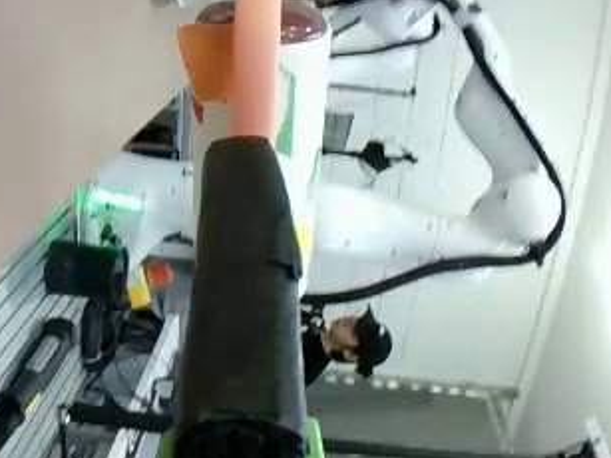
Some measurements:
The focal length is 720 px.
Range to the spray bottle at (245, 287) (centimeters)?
About 12.9 centimeters.
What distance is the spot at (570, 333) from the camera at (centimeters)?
About 420.3 centimeters.
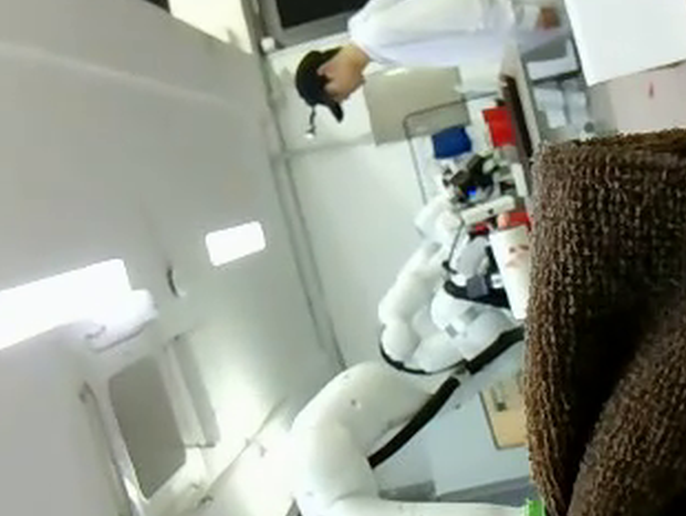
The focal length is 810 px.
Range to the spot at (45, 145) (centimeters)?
About 286.5 centimeters.
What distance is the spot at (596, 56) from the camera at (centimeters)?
About 62.6 centimeters.
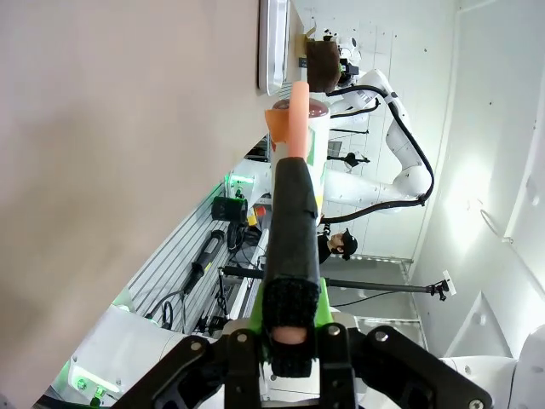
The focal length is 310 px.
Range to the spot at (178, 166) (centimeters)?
About 39.2 centimeters.
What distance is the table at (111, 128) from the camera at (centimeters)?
About 24.0 centimeters.
